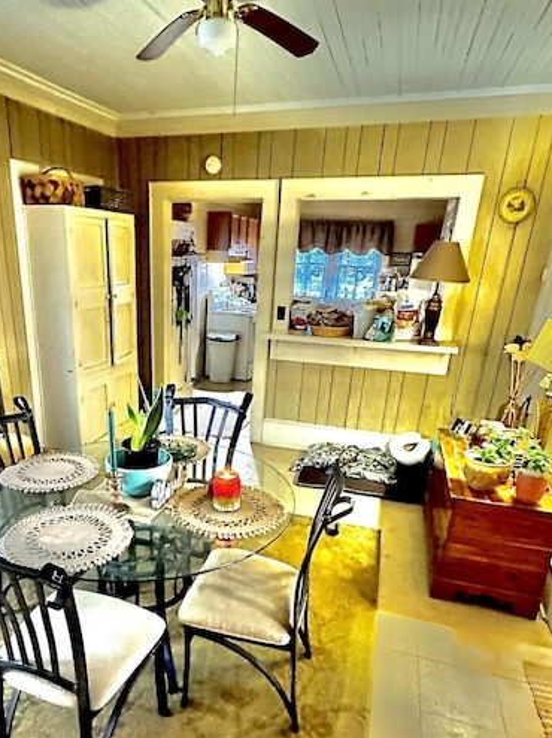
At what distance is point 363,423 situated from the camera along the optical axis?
4376 millimetres

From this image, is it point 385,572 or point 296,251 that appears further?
point 296,251

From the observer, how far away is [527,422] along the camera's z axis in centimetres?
341

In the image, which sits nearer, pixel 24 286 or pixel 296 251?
pixel 24 286

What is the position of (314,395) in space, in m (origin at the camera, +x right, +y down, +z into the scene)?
(0.29, 0.26, 4.43)

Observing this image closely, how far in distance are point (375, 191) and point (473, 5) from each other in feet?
5.35

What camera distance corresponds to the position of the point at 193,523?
1.76 metres

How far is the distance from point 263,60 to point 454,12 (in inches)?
37.8

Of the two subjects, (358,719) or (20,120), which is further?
(20,120)

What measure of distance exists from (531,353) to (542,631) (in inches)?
50.2

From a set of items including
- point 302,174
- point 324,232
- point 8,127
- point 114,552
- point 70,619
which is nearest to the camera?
point 70,619

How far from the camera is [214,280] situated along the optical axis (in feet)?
24.3

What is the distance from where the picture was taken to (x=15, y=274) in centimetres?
323

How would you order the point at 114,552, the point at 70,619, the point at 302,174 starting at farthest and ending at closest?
1. the point at 302,174
2. the point at 114,552
3. the point at 70,619

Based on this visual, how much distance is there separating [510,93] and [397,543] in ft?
9.28

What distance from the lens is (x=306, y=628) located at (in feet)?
7.16

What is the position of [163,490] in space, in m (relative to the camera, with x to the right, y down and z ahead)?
(-0.43, 0.47, 1.85)

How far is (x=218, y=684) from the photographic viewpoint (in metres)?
1.89

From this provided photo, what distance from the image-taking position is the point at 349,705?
73.0 inches

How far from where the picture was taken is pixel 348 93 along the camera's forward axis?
12.2 ft

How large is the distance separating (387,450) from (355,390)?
547 mm

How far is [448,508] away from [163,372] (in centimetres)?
295

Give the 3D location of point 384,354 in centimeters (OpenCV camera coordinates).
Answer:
(80, -6, 421)
